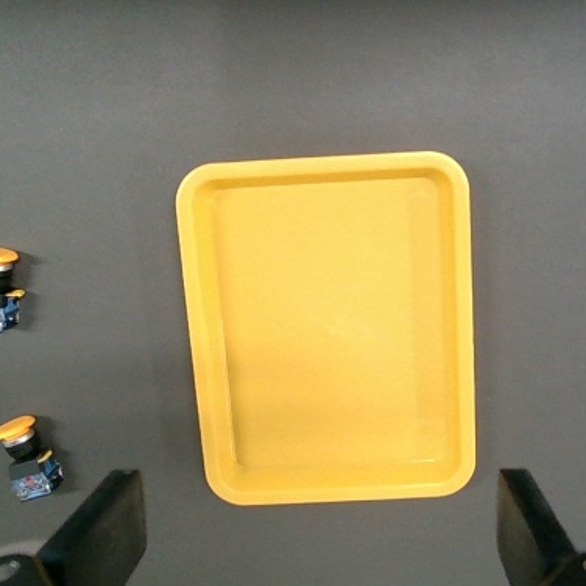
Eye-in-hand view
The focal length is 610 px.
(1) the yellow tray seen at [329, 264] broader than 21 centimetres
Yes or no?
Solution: Yes
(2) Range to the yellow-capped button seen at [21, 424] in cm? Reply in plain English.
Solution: Around 60.6 centimetres.
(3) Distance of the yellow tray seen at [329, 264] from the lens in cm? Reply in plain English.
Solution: Somewhere near 58.3 centimetres.
